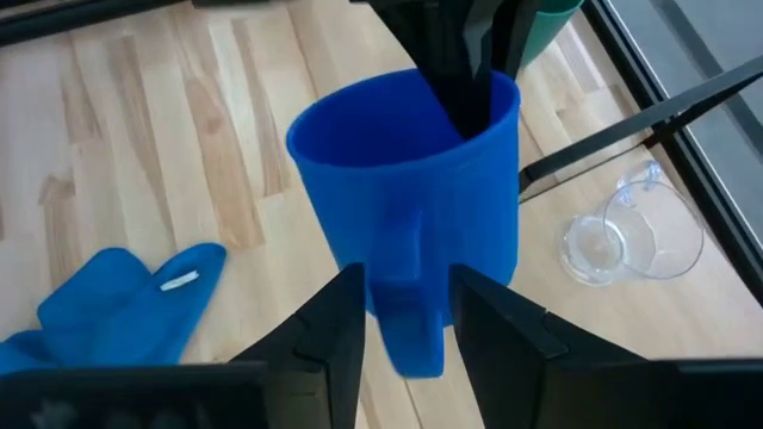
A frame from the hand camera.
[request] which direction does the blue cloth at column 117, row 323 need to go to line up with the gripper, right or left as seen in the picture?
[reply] right
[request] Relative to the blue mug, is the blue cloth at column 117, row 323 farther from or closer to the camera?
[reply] farther
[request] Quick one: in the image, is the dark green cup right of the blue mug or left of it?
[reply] right
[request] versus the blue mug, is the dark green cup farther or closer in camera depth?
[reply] farther
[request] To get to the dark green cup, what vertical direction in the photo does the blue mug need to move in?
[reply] up
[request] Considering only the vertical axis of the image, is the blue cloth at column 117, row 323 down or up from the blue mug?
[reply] down
